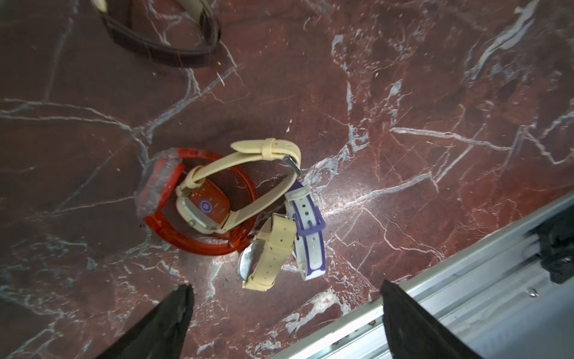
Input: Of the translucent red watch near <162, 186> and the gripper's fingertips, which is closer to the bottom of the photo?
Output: The gripper's fingertips
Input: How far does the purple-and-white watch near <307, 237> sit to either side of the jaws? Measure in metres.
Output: right 0.013
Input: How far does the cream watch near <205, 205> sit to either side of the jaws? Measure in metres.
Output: left 0.054
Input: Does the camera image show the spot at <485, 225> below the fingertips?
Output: No
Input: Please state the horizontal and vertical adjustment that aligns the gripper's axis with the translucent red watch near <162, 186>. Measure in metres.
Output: left 0.070, up 0.033
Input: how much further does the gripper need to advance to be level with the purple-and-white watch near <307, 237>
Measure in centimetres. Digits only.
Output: 3.8
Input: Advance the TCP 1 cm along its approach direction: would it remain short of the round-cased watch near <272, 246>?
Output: Yes
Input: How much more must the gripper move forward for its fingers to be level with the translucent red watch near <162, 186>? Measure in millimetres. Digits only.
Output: 37
